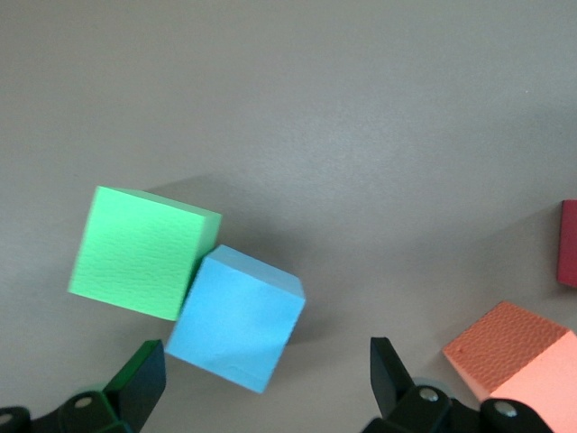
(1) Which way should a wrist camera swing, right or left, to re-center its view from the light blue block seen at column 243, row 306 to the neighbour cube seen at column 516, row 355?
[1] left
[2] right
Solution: [2]
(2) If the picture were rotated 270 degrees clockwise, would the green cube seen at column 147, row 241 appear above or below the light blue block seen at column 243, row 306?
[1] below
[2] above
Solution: [1]
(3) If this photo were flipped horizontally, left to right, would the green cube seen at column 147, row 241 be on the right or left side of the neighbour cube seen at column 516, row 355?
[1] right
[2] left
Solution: [1]
